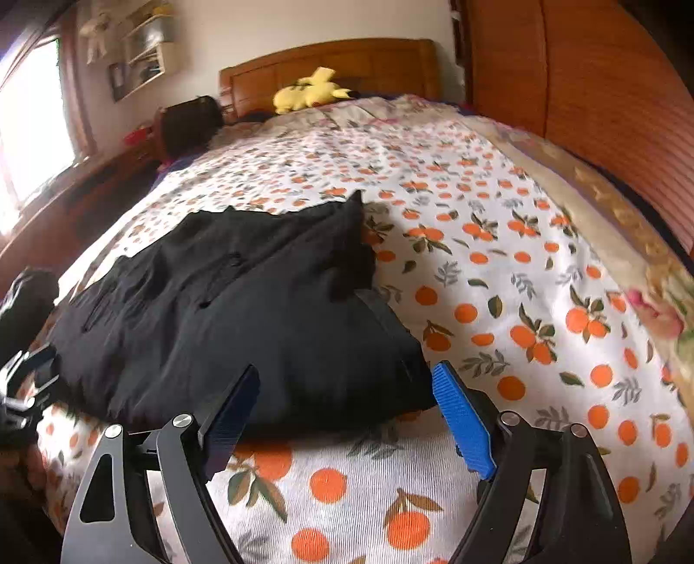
Please tell me the depth of the point at (x=498, y=188) as seen from the camera. No need to be exact.
361 mm
Please tell me the depth of the point at (x=230, y=509) as seen from the camera. No need to be exact.
108 mm
Please tell me the depth of the point at (x=181, y=291) as seen from the camera. No need to be exact.
230 mm
Please tell me the depth of the point at (x=412, y=312) as seen from the camera. No need to be exact.
225 mm
Please tell me the depth of the point at (x=127, y=357) as seen from the camera. No need to be exact.
179 mm
